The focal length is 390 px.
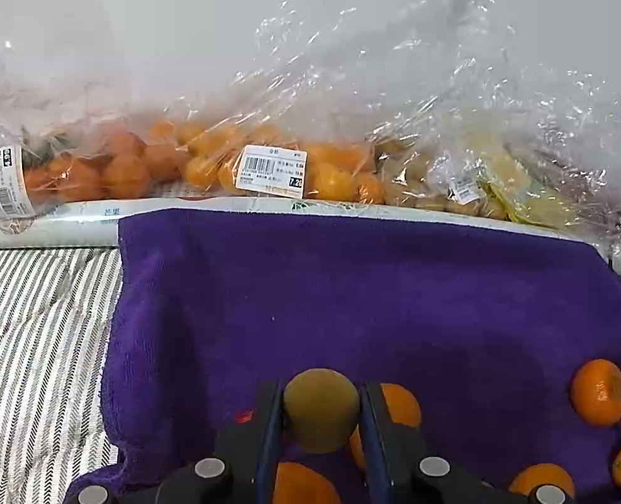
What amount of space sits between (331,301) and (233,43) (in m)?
0.22

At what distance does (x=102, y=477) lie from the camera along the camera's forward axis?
102mm

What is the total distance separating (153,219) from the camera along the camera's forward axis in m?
0.21

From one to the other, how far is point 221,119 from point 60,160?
0.14 m

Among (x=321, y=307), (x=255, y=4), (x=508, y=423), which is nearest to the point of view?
(x=508, y=423)

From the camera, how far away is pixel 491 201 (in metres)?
0.29

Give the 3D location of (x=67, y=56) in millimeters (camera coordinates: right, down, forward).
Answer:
(-182, -154, 223)

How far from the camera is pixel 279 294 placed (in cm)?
22.6

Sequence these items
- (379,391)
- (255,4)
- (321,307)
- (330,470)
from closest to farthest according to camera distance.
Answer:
(379,391), (330,470), (321,307), (255,4)

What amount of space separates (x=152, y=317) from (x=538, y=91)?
35.4 cm

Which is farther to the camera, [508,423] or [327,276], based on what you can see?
[327,276]

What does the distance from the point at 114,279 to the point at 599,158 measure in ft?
1.38

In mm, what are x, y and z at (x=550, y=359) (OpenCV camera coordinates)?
(159, 67, 212)

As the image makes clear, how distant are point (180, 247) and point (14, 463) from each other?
15.4 centimetres

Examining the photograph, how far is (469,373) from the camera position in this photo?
201 millimetres

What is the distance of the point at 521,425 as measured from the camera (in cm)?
17.6

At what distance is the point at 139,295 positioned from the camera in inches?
7.12

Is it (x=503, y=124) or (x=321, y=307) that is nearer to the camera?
(x=321, y=307)

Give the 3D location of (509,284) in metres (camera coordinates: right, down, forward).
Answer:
(0.147, 0.021, 0.260)

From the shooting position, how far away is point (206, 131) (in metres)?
0.31

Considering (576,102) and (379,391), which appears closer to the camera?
(379,391)

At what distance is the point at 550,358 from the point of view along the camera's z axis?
0.697 ft

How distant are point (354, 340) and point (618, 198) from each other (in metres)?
0.27
